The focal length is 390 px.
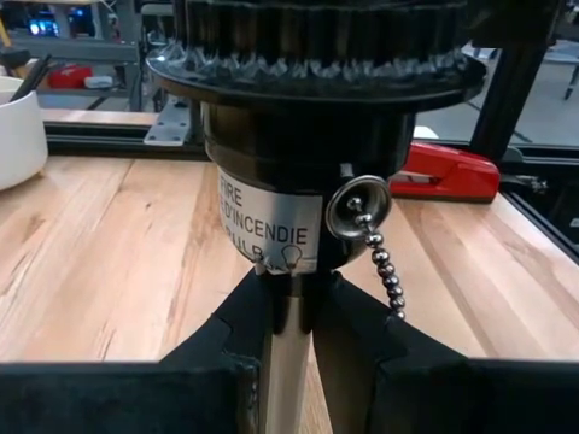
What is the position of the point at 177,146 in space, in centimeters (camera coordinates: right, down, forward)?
(-12.9, -8.1, 44.0)

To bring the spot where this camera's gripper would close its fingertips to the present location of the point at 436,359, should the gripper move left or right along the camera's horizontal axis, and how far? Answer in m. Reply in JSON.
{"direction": "right", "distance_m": 0.021}

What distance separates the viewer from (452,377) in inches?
1.71

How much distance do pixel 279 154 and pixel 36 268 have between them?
0.284m

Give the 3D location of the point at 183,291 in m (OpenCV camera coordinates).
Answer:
(-0.077, 0.054, 0.278)

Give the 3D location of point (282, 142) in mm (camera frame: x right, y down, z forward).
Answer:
(-1, -13, 69)

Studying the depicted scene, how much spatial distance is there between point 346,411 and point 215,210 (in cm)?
30.7

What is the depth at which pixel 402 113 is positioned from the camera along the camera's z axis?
0.066 metres

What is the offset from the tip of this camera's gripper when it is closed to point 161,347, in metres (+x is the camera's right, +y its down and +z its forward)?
(-0.081, 0.062, 0.126)

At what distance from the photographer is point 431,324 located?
277 mm

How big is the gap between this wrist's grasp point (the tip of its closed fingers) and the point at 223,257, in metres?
0.211

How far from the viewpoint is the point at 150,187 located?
1.272 feet

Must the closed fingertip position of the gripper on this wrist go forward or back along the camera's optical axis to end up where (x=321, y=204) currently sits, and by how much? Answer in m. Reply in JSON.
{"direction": "back", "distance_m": 0.035}

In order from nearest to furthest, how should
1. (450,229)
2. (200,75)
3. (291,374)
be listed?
(200,75) → (291,374) → (450,229)

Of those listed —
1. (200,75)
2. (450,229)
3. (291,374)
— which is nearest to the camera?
(200,75)

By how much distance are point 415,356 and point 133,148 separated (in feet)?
1.426

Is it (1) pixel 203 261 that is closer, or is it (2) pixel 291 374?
(2) pixel 291 374

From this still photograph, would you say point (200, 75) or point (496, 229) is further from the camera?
point (496, 229)

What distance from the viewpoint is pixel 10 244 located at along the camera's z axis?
0.295 metres

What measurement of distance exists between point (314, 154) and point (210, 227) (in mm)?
287

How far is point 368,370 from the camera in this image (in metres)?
0.064

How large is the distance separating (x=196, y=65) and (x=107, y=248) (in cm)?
27.7

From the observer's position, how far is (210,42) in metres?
0.067

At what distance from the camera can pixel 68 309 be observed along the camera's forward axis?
0.251 m

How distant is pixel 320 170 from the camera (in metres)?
0.071

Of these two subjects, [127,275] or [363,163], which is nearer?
[363,163]
